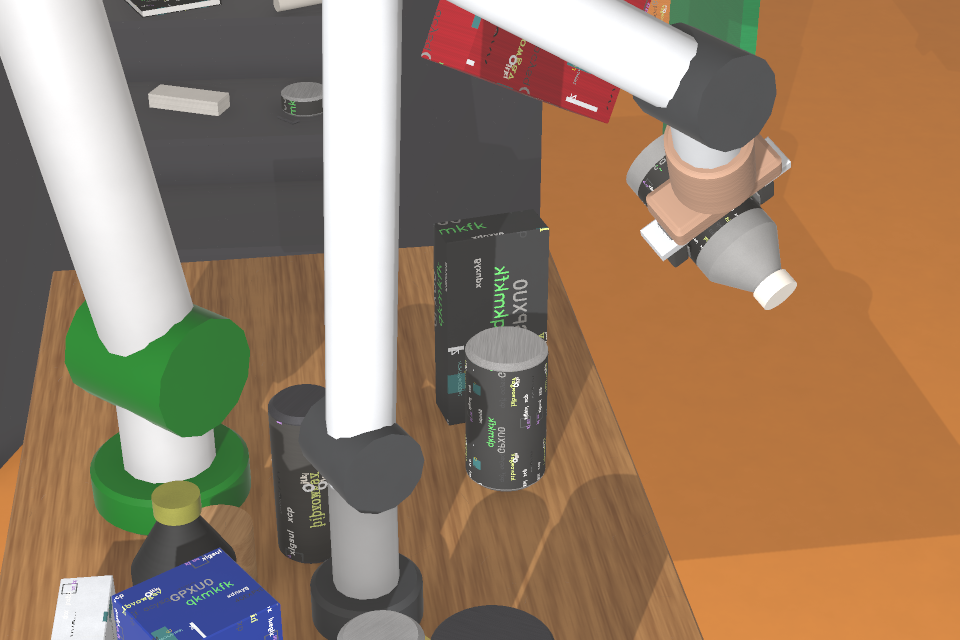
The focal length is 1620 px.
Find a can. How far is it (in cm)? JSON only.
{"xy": [297, 479], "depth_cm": 119.7}
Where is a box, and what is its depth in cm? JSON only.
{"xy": [484, 290], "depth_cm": 134.9}
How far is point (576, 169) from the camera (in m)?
3.682
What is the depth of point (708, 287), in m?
3.200
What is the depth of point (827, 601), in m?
2.374
